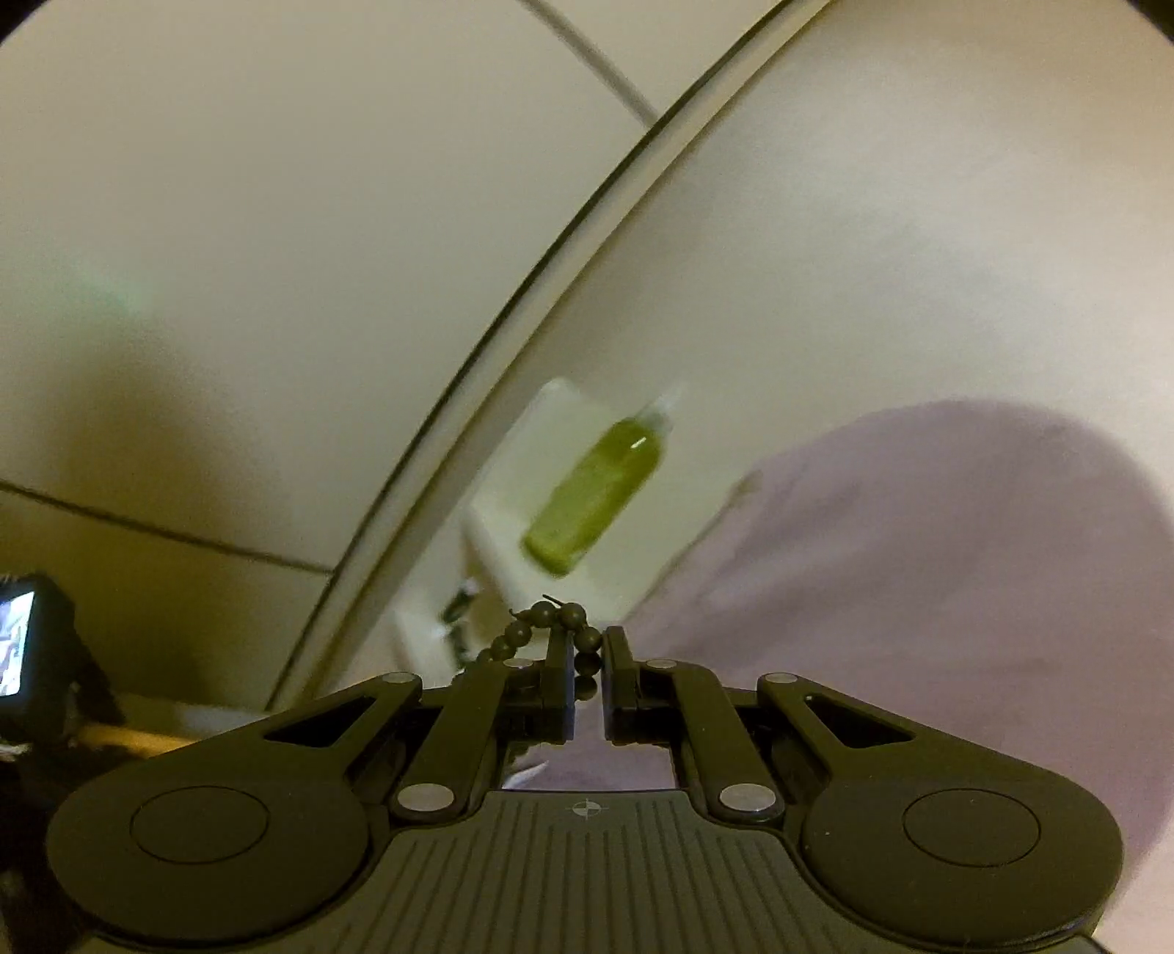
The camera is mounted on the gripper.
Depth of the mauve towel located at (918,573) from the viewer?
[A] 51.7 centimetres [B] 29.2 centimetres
[B] 29.2 centimetres
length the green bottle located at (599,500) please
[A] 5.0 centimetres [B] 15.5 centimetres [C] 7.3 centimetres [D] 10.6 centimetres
[B] 15.5 centimetres
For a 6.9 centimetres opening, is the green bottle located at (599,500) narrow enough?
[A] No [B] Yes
[B] Yes
